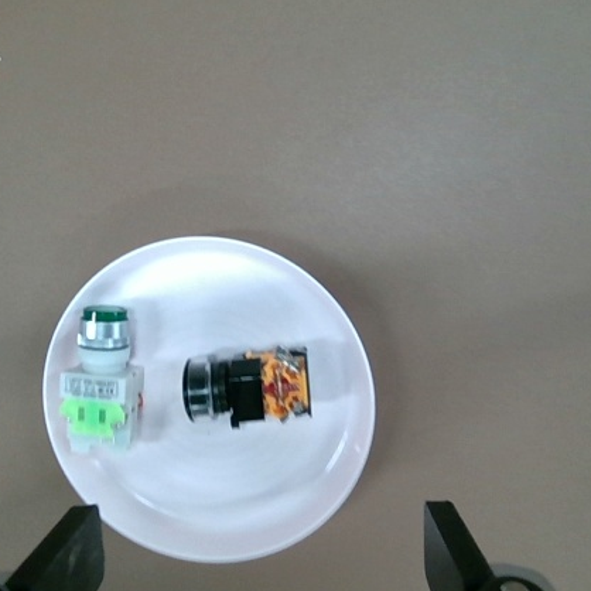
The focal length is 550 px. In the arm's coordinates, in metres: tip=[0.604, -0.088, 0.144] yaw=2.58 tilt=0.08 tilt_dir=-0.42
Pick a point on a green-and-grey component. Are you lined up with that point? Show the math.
Green-and-grey component: pixel (99, 383)
Where the gripper would land: (295, 396)
Error right in the picture ≈ -0.105 m
Error up in the picture ≈ 0.007 m
Picture right, in the arm's axes = (cos(yaw), sin(yaw)) = (cos(2.58), sin(2.58)) = (-0.846, 0.533)
Picture up, in the arm's axes = (-sin(yaw), cos(yaw)) = (-0.533, -0.846)
Move = error right * picture right + error up * picture up = -0.105 * (-0.846, 0.533) + 0.007 * (-0.533, -0.846) = (0.085, -0.062) m
Goal = tip + move = (0.604, -0.088) + (0.085, -0.062) = (0.689, -0.150) m
Distance to move = sqrt(0.085^2 + (-0.062)^2) = 0.105 m
Lined up (within 0.02 m)? 0.105 >= 0.02, so no
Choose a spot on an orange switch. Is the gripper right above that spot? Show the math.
Orange switch: pixel (246, 389)
Where the gripper would land: (295, 396)
Error right in the picture ≈ -0.026 m
Error up in the picture ≈ 0.005 m
Picture right, in the arm's axes = (cos(yaw), sin(yaw)) = (cos(2.58), sin(2.58)) = (-0.846, 0.533)
Picture up, in the arm's axes = (-sin(yaw), cos(yaw)) = (-0.533, -0.846)
Move = error right * picture right + error up * picture up = -0.026 * (-0.846, 0.533) + 0.005 * (-0.533, -0.846) = (0.019, -0.018) m
Goal = tip + move = (0.604, -0.088) + (0.019, -0.018) = (0.623, -0.106) m
Distance to move = sqrt(0.019^2 + (-0.018)^2) = 0.026 m
Lined up (within 0.02 m)? 0.026 >= 0.02, so no
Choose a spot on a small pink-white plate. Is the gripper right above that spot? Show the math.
Small pink-white plate: pixel (225, 504)
Where the gripper would land: (295, 396)
Error right in the picture ≈ -0.045 m
Error up in the picture ≈ -0.075 m
Picture right, in the arm's axes = (cos(yaw), sin(yaw)) = (cos(2.58), sin(2.58)) = (-0.846, 0.533)
Picture up, in the arm's axes = (-sin(yaw), cos(yaw)) = (-0.533, -0.846)
Move = error right * picture right + error up * picture up = -0.045 * (-0.846, 0.533) + (-0.075) * (-0.533, -0.846) = (0.078, 0.039) m
Goal = tip + move = (0.604, -0.088) + (0.078, 0.039) = (0.682, -0.049) m
Distance to move = sqrt(0.078^2 + 0.039^2) = 0.087 m
Lined up (within 0.02 m)? 0.087 >= 0.02, so no
